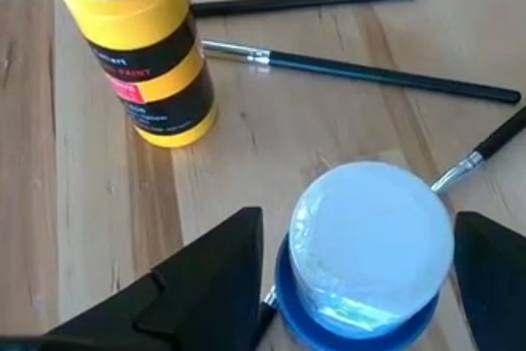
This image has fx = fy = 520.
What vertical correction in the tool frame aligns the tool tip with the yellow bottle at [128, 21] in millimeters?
Up: 41 millimeters
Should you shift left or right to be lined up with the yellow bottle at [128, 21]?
Left
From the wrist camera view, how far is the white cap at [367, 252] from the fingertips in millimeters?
29 millimeters
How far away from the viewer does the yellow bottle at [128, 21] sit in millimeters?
139 millimeters
